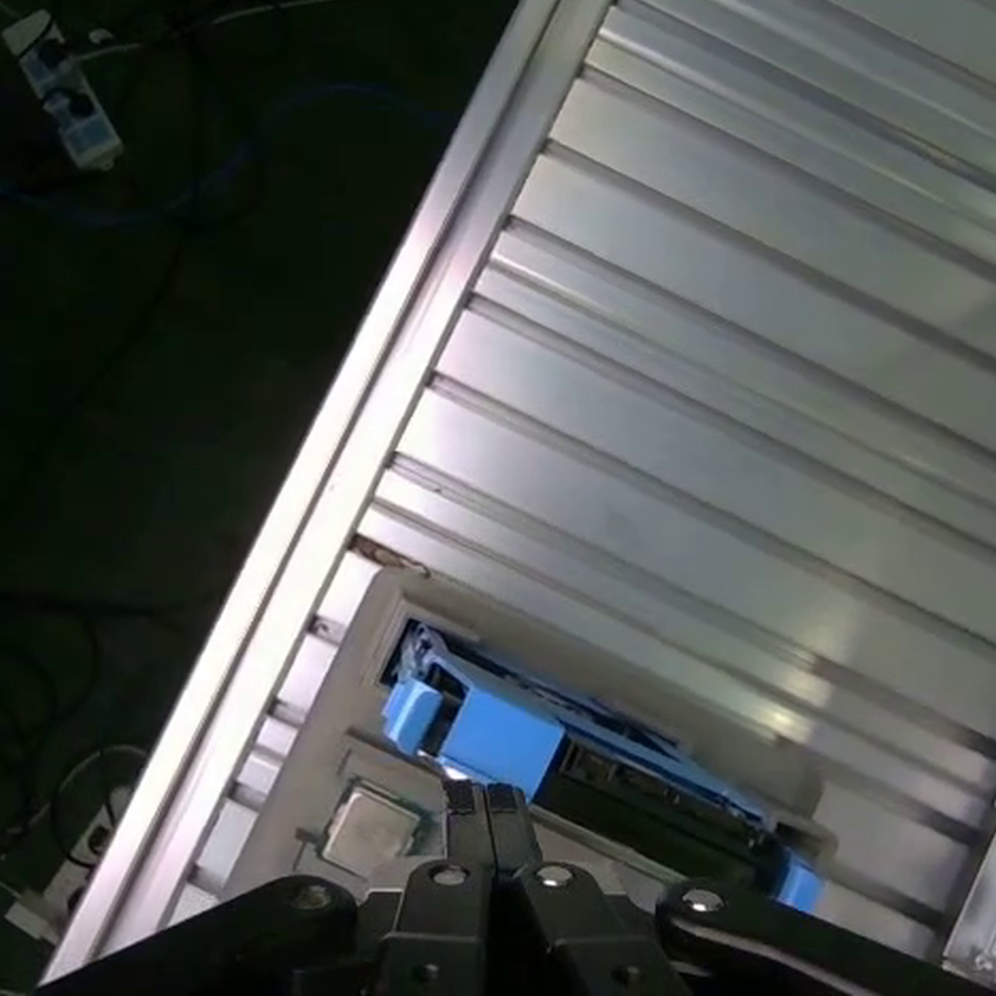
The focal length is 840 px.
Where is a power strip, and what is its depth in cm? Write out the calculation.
Position in the image: (56, 79)
Endpoints: (24, 20), (107, 166)
Span in the image = sqrt((107 - 24)^2 + (166 - 20)^2) = 168 px
Real span ≈ 23.7 cm
Distance from the camera = focal length * real span / span in the image = 840 * 23.7 / 168 = 118.5 cm
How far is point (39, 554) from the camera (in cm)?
117.3
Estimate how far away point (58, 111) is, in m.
1.162
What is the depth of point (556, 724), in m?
0.216
